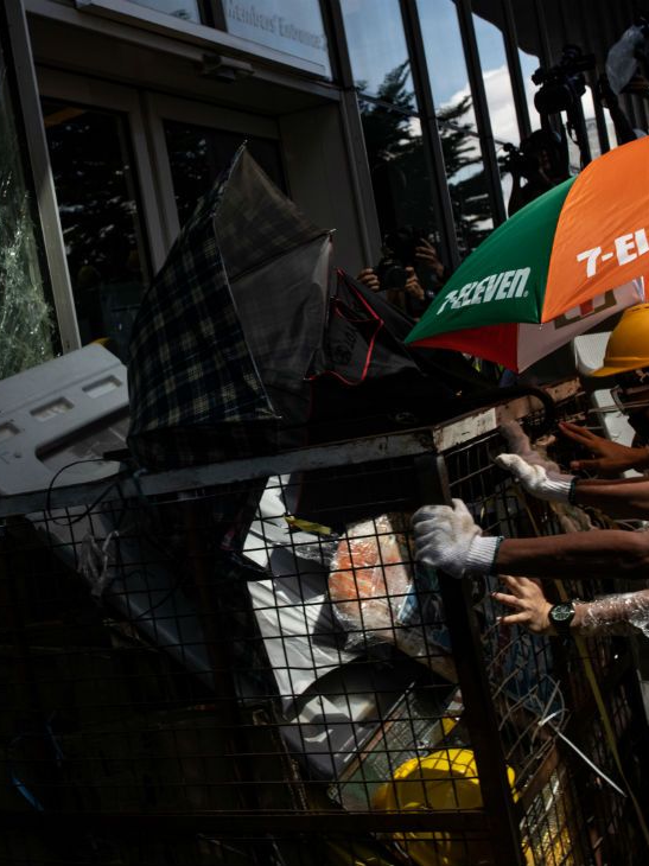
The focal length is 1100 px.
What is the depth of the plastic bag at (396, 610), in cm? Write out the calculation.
Endpoints: (397, 513), (432, 672)
Actual size ≈ 33.8 cm
Apparent size = √((432 - 397)² + (672 - 513)²) = 163 px
Depth = focal length × actual size / apparent size = 1100 × 33.8 / 163 = 228.1 cm
